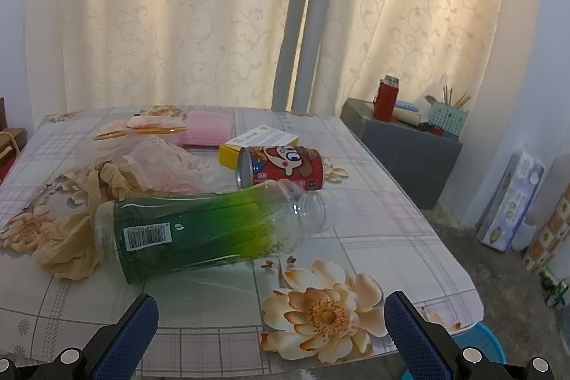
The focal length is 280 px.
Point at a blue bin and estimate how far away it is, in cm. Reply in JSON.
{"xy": [478, 337], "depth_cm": 50.9}
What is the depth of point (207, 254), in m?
0.204
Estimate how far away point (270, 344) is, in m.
0.189
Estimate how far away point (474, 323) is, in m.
0.217
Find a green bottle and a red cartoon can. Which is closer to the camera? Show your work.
Green bottle: pixel (154, 236), depth ≈ 18.2 cm
Red cartoon can: pixel (258, 164), depth ≈ 28.2 cm
Compare the depths: 18.2 < 28.2
Closer to the camera: green bottle
